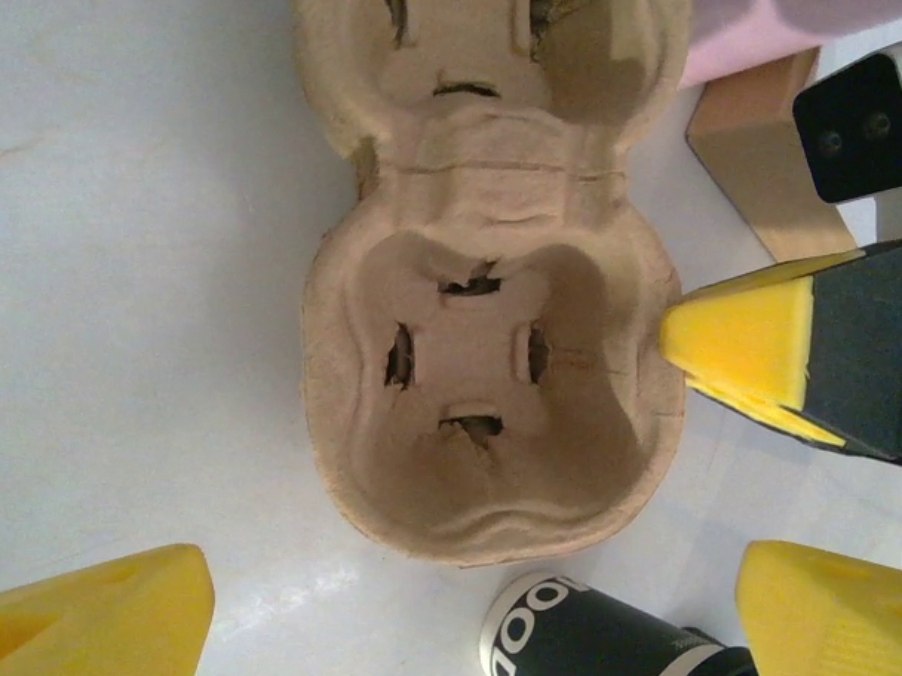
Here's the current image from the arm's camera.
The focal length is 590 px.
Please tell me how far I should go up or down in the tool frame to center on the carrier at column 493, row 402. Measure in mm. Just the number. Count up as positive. -32
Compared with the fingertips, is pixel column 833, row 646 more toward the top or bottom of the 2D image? bottom
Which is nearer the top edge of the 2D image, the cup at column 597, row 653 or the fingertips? the fingertips
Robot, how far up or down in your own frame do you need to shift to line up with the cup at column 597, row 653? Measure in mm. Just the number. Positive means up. -134
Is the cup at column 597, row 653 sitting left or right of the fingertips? right
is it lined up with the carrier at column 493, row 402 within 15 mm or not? no
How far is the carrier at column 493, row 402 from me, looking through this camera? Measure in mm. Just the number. 206
